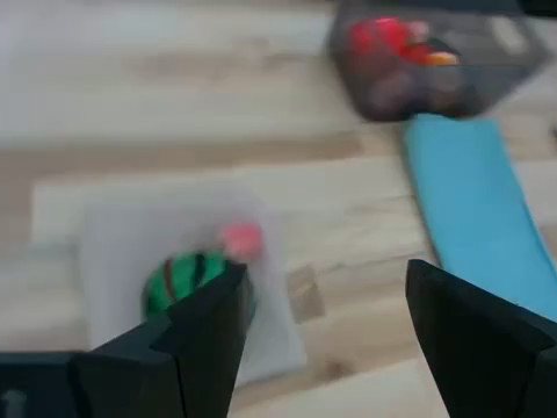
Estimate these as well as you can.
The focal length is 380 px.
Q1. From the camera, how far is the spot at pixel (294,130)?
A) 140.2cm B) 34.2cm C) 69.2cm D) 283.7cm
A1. B) 34.2cm

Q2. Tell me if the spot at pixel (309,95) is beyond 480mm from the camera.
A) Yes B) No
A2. B) No

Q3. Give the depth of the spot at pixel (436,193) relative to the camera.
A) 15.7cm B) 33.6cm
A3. B) 33.6cm

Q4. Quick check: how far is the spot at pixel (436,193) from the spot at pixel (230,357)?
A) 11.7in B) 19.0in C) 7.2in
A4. A) 11.7in

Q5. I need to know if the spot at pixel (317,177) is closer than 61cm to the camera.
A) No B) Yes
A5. B) Yes

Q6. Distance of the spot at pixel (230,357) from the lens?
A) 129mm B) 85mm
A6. B) 85mm

